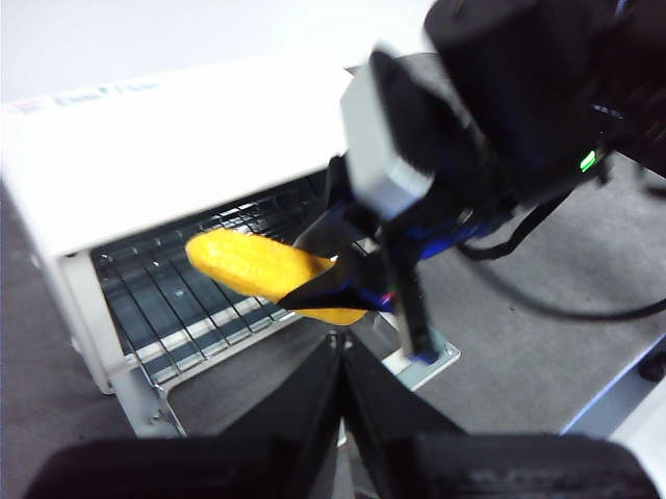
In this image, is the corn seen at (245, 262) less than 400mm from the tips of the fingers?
Yep.
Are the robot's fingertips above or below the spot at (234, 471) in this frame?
Above.
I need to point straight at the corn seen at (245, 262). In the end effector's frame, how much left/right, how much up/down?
56mm left, then 30mm down.
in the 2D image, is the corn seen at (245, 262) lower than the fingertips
Nope.
